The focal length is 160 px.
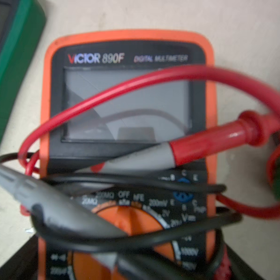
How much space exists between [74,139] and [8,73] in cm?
11.5

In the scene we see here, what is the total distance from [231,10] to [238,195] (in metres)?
0.14

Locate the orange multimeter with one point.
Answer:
[134, 102]

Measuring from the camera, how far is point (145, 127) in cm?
7.0

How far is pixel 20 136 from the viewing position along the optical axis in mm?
139

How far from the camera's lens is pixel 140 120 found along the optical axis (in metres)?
0.07

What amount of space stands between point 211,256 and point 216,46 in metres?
0.14

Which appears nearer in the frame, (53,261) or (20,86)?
(53,261)

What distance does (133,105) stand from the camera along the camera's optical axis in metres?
0.07

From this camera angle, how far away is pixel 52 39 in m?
0.14

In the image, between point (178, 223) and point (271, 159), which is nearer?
point (178, 223)

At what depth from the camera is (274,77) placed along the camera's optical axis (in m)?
0.13

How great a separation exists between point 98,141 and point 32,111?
115mm

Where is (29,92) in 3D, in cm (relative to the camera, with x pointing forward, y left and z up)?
(14.3, 10.8, 4.3)

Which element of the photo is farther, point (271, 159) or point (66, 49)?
point (271, 159)

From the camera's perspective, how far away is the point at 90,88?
7.0 cm

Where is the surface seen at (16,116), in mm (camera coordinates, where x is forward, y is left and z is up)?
(142, 121, 21)

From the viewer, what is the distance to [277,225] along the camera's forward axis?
12.0 cm
